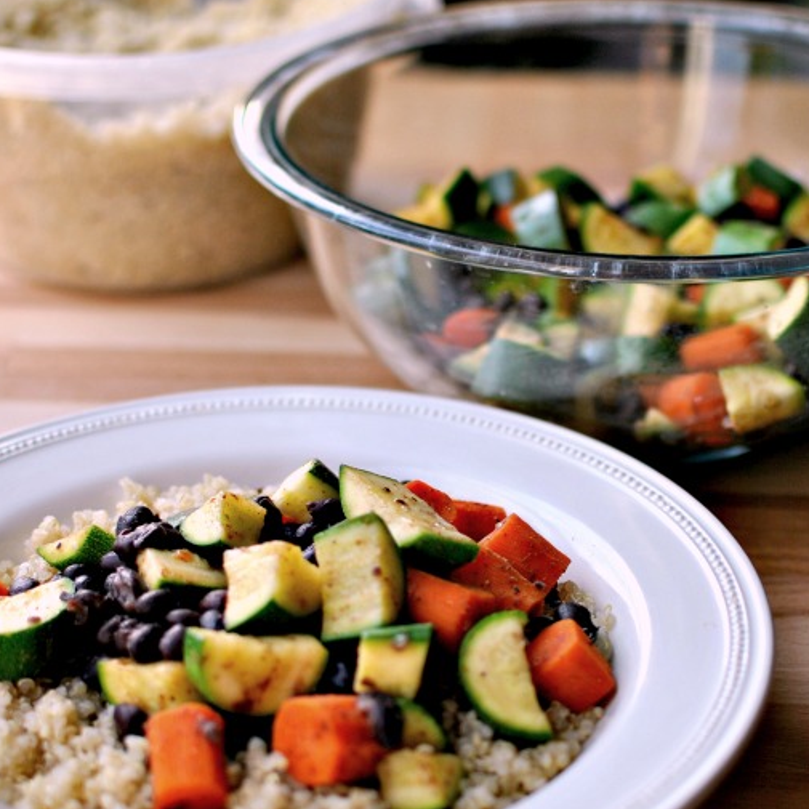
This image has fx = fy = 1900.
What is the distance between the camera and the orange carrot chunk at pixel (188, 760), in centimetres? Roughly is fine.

49 centimetres

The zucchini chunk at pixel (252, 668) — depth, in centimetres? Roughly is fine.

50 centimetres

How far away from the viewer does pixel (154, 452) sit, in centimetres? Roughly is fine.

63 centimetres

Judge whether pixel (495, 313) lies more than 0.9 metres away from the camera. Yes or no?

no

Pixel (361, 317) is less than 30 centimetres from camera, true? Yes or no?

no

